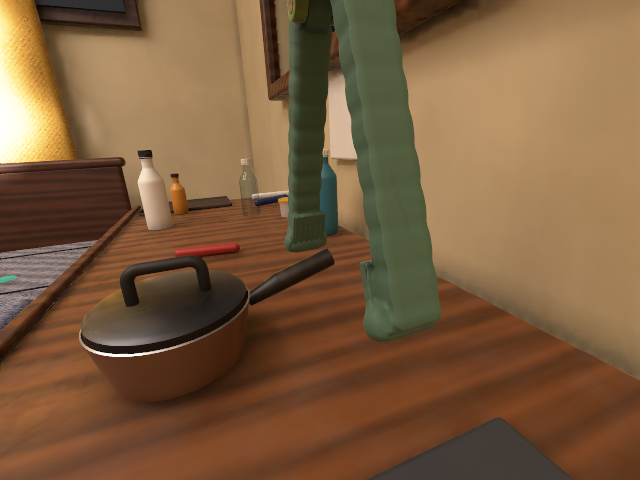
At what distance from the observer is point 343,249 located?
63.7cm

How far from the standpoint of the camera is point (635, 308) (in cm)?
29.6

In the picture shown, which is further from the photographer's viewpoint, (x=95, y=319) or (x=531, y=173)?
(x=531, y=173)

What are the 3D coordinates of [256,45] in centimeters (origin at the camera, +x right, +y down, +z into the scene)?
(-32.1, -98.3, 154.0)

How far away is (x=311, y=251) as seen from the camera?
0.635 meters

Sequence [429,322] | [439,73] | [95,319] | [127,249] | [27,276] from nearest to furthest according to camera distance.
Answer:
1. [429,322]
2. [95,319]
3. [439,73]
4. [127,249]
5. [27,276]

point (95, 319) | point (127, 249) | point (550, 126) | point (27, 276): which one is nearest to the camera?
point (95, 319)

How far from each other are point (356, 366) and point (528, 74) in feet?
1.255

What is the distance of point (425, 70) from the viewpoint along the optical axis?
19.78 inches

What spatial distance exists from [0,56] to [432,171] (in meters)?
2.102

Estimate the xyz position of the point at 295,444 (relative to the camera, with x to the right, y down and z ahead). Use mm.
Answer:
(-18, 152, 227)

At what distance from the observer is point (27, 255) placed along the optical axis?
4.254ft

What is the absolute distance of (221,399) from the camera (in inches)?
10.66

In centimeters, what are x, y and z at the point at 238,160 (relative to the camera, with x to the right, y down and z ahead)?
(-56.1, -54.7, 209.5)

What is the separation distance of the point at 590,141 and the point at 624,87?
0.050 meters

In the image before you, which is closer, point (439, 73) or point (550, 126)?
point (550, 126)

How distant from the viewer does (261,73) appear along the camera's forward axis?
1.533 meters

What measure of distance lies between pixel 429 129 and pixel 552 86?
0.640ft

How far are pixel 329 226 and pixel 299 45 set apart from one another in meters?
0.524

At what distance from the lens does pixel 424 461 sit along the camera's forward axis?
0.192 meters

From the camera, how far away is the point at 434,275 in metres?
0.156

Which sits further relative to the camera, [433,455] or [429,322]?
[433,455]

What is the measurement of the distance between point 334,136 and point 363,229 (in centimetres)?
26.0
